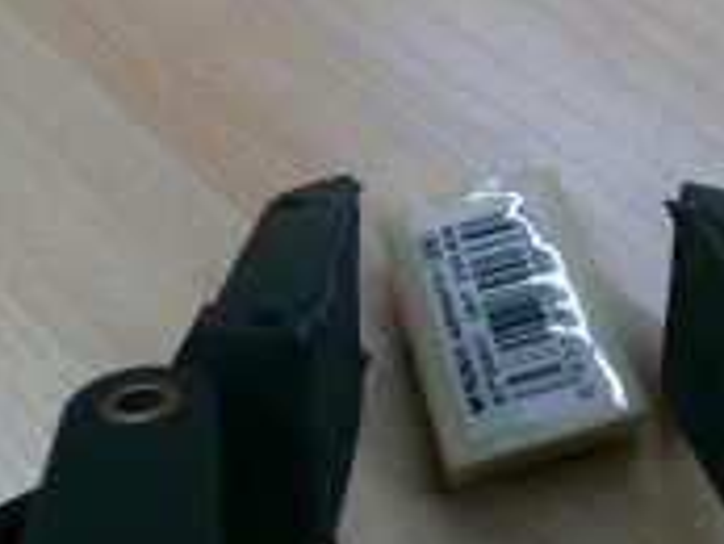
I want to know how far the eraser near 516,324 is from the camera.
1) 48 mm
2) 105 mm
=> 2
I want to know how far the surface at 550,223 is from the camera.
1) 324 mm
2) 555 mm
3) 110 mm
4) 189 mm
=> 3
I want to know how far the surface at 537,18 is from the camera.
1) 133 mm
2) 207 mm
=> 1
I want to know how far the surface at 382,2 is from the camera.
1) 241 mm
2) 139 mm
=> 2
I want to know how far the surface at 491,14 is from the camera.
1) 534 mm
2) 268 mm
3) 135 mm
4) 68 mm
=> 3
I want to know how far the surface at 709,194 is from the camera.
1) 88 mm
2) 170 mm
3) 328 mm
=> 1
